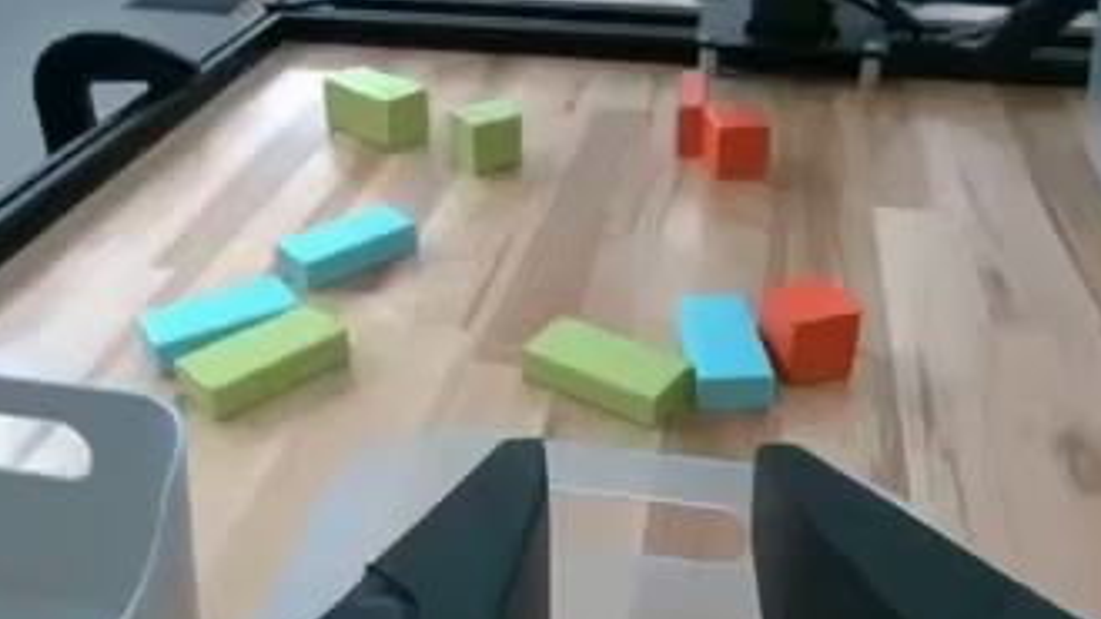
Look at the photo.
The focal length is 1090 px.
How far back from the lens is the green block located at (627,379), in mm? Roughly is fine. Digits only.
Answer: 408
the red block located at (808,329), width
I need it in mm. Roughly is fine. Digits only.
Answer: 38
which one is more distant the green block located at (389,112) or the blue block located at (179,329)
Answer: green block
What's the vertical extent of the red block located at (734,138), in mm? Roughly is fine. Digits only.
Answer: 30
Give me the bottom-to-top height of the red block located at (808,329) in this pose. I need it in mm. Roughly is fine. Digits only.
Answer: 30
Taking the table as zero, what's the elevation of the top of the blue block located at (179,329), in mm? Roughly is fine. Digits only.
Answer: 16
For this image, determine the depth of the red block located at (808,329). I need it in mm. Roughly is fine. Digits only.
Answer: 417
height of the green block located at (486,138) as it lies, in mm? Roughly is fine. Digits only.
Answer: 31
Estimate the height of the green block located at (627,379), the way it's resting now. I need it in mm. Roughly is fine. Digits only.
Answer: 15
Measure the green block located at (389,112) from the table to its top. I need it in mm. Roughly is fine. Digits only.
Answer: 28
